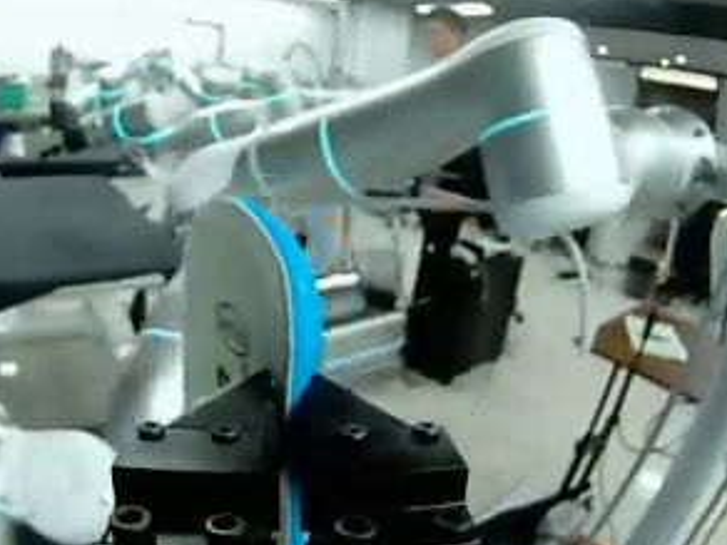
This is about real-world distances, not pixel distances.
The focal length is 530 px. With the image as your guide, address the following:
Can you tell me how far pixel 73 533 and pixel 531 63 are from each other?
1.726 ft

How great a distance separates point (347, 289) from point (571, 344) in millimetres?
1575

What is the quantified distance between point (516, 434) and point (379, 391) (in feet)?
2.034

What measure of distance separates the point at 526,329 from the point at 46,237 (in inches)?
105.25

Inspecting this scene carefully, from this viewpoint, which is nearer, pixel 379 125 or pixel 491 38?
pixel 491 38

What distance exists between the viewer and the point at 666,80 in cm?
500.9

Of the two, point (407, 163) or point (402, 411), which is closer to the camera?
point (407, 163)

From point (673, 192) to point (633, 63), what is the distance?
18.750ft

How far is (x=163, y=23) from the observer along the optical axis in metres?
4.599

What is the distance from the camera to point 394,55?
5570 millimetres

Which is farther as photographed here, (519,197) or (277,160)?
(277,160)

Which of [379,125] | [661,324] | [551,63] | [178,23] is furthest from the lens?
[178,23]

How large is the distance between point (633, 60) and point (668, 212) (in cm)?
569.5

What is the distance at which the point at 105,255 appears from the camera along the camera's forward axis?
4.139 feet

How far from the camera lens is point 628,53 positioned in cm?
510.1

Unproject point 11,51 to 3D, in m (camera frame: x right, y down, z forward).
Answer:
(-3.269, -1.999, 3.781)

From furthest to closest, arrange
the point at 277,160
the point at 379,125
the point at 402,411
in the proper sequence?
the point at 402,411 → the point at 277,160 → the point at 379,125

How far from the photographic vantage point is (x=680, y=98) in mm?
4980

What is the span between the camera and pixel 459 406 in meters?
2.236

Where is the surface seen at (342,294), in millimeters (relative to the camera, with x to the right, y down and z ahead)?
(-85, 92, 2163)

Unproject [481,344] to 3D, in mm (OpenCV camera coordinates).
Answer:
(586, 364, 2549)

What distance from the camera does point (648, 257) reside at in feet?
13.405

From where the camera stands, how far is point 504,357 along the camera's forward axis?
2.724m
